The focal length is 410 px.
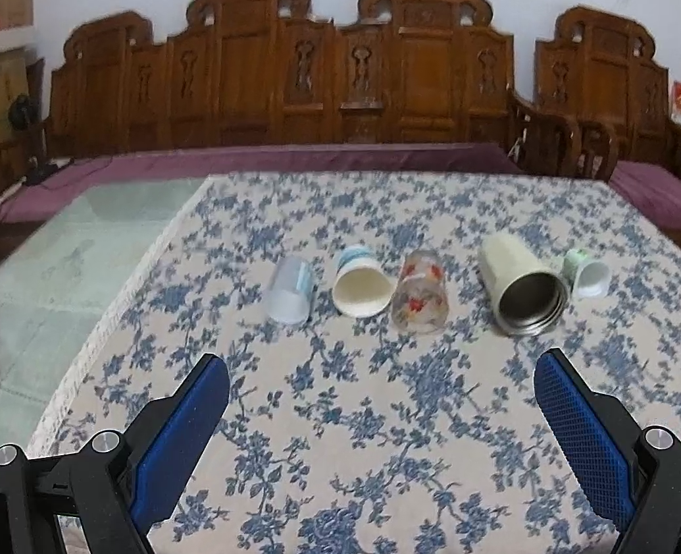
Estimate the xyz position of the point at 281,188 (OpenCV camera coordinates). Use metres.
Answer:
(-0.129, -0.186, 0.846)

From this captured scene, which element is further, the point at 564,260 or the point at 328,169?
the point at 328,169

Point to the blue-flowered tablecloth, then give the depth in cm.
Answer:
[384, 423], 36.8 cm

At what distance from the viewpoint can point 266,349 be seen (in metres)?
0.457

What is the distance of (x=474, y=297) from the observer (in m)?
0.521

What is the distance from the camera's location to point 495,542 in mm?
257

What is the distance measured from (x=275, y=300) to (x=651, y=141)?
1.782m

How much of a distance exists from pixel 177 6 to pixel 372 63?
2.903 feet

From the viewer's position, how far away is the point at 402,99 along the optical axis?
55.68 inches

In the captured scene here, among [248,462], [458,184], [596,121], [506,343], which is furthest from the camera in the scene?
[596,121]

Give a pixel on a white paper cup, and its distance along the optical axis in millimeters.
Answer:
[361,282], 482 millimeters

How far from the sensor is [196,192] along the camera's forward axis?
0.839 meters

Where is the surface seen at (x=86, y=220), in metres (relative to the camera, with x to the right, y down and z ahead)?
(-0.574, -0.113, 0.773)

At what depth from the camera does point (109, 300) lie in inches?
21.06

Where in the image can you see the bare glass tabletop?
(75, 251)

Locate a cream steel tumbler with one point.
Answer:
(522,286)

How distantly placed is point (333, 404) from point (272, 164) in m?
1.055

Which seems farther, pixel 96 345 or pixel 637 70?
pixel 637 70

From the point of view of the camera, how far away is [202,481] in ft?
1.035

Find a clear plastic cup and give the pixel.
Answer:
(290,291)

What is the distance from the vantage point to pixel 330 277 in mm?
570

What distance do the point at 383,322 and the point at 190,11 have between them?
61.18 inches
